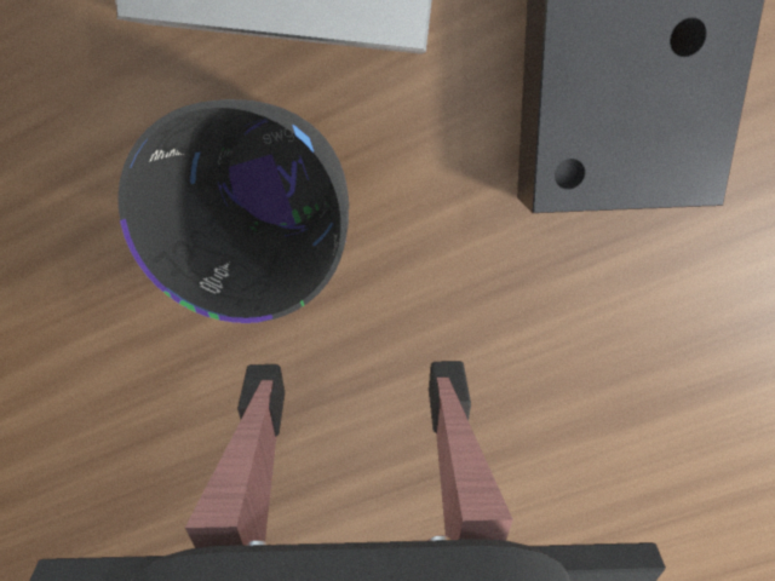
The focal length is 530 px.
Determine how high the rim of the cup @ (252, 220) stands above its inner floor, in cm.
6 cm
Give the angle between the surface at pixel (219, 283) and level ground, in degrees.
85 deg
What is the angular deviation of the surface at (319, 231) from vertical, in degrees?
13 deg
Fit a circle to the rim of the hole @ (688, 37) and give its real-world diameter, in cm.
1 cm
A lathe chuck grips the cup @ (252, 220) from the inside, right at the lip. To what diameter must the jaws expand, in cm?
5 cm
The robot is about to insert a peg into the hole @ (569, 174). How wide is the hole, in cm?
1 cm
